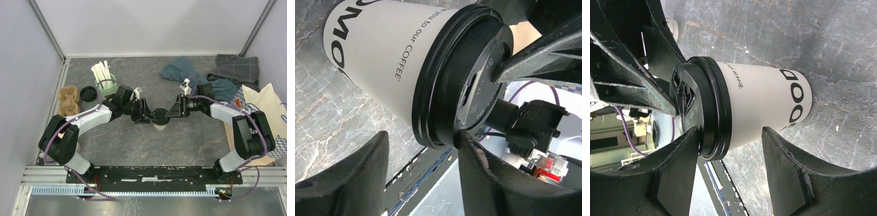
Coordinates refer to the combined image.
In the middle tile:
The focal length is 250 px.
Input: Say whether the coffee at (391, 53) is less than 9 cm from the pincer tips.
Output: yes
